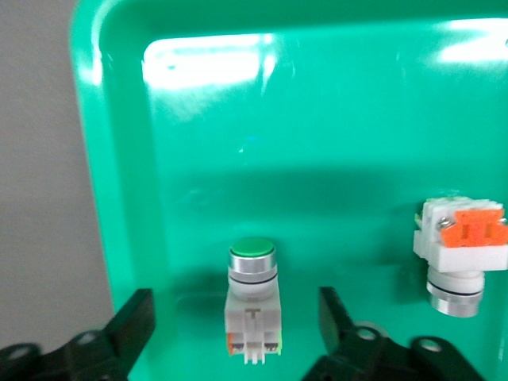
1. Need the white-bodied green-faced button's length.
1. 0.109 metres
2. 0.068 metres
2.
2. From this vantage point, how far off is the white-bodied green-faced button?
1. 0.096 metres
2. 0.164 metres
2.
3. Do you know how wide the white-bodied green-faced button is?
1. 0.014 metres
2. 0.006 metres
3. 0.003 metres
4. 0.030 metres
4.
